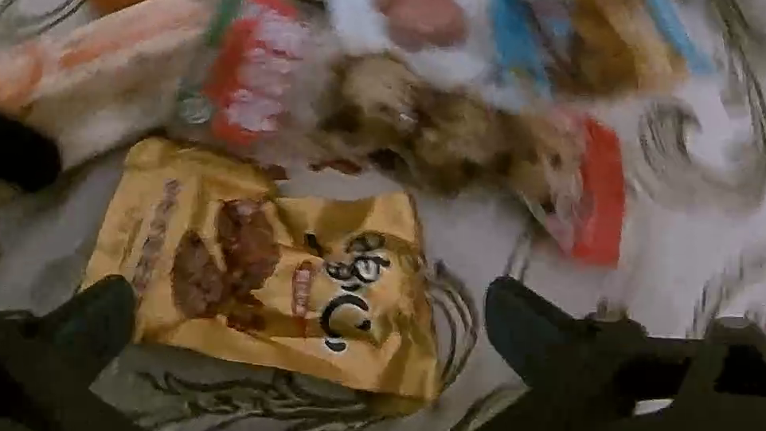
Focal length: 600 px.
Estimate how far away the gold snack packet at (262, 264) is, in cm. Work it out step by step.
True size ~ 9.6 cm
Edges: (101, 229), (428, 302)
Size in pixels = sqrt((428 - 101)**2 + (302 - 229)**2) = 335 px
Depth = focal length * true size / size in pixels = 600 * 9.6 / 335 = 17.2 cm
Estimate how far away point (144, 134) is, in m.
0.180
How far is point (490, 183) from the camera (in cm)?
17.3
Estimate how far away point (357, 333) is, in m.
0.152
